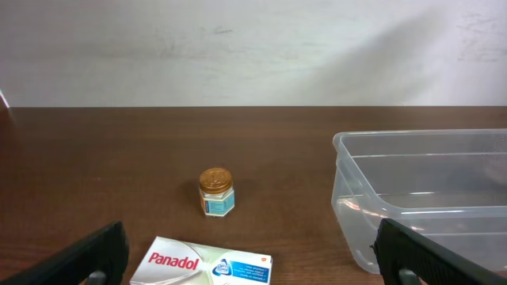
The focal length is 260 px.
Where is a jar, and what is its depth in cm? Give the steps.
Location: (215, 179)
Opposite edges: (217, 168), (217, 216)
Span in the image = 216 - 168 = 48 px
Physical span ~ 6.0 cm
Depth = focal length * physical span / span in the image = 260 * 6.0 / 48 = 32.5 cm
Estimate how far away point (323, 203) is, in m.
0.346
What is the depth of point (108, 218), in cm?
31.9
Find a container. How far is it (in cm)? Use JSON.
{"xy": [421, 177], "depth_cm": 35.1}
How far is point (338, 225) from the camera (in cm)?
31.4
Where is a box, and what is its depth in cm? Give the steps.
Location: (180, 262)
Opposite edges: (142, 260), (272, 260)
Span in the image = 272 - 142 = 130 px
Physical span ~ 12.2 cm
Depth = focal length * physical span / span in the image = 260 * 12.2 / 130 = 24.4 cm
